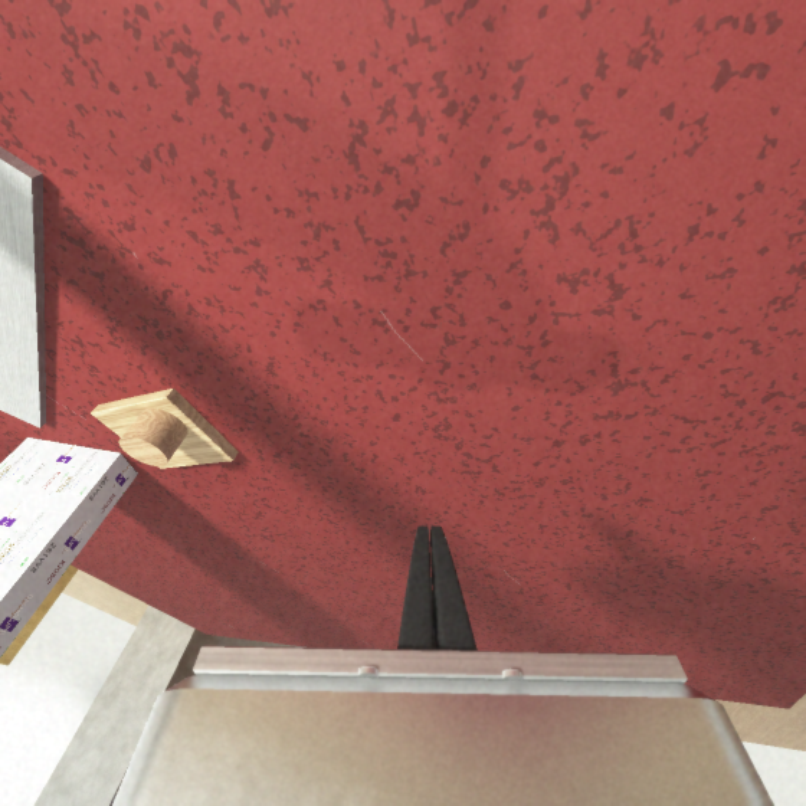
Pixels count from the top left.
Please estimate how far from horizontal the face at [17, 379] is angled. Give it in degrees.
0 deg

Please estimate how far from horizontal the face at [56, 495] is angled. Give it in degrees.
90 deg

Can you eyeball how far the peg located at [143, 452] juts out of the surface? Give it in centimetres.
2.4 centimeters

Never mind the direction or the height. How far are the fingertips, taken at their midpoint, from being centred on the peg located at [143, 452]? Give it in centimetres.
19.8 centimeters

